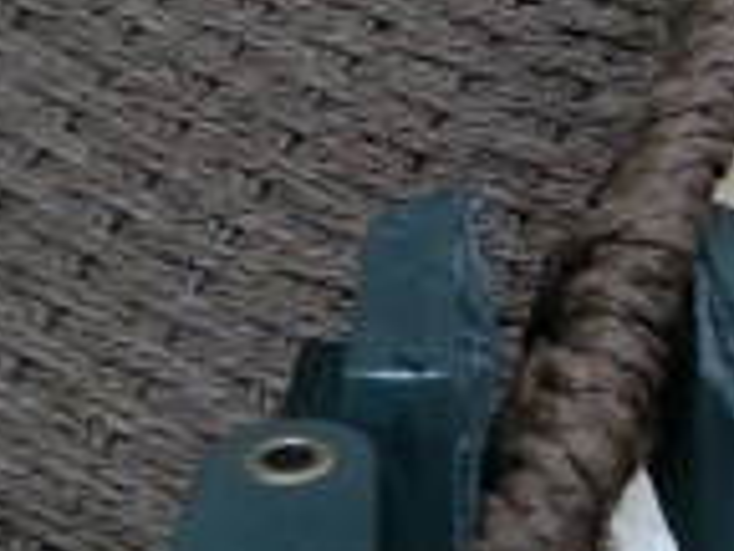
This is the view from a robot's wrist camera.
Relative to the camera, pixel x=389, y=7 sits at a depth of 23.3 centimetres.
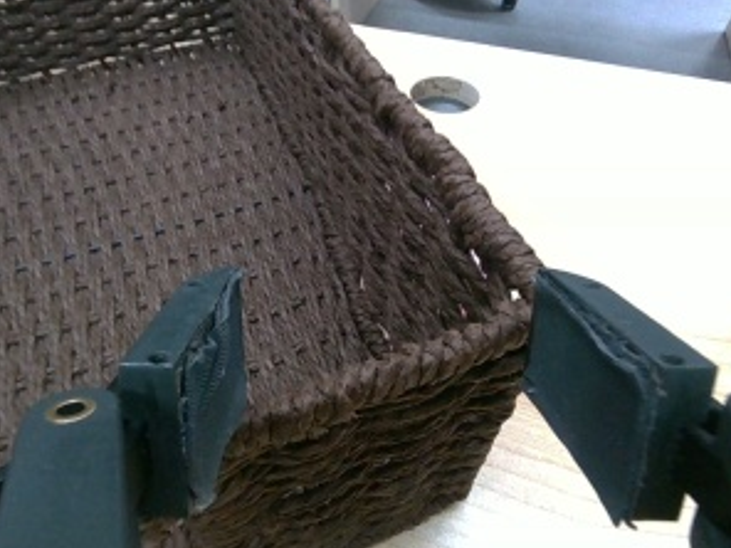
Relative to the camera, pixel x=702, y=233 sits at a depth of 30.1 centimetres.
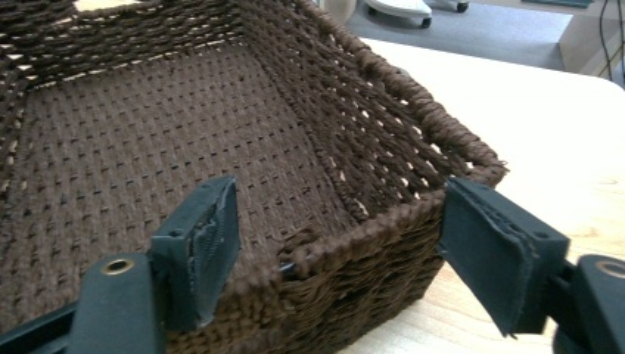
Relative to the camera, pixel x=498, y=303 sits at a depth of 7.2 centimetres.
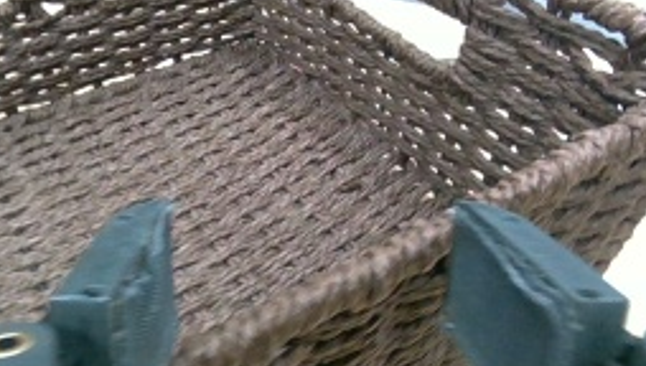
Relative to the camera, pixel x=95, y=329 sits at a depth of 6.5 centimetres.
